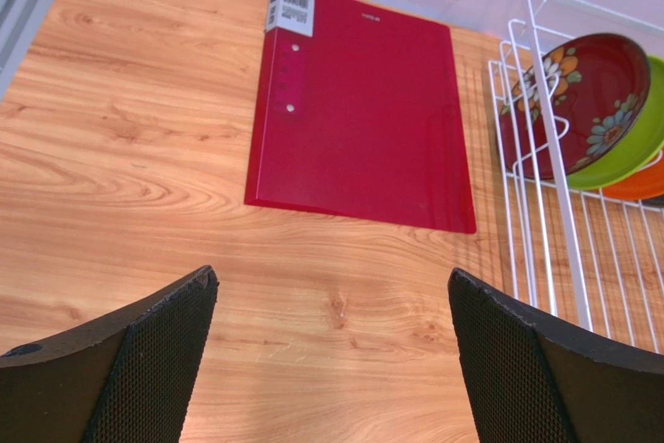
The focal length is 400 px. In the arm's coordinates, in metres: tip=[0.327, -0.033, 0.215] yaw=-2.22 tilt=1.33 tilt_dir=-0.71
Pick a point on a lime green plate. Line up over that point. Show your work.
Lime green plate: at (643, 142)
Going straight down, the gripper lands at: (272, 353)
Offset right in the image: about 0.343 m
Offset up in the image: about 0.204 m
Image right, in the arm's axes = (cos(yaw), sin(yaw)) = (cos(-2.22), sin(-2.22)) = (-0.605, -0.797)
Image up, in the arm's axes = (-sin(yaw), cos(yaw)) = (0.797, -0.605)
Move = offset right * image right + offset up * image up = 0.343 * (-0.605, -0.797) + 0.204 * (0.797, -0.605) = (-0.045, -0.397) m
New position = tip + move = (0.327, -0.033) + (-0.045, -0.397) = (0.282, -0.430) m
Distance to move = sqrt((-0.045)^2 + (-0.397)^2) = 0.400 m
Lined up to begin with (within 0.02 m)? 0.400 >= 0.02, so no
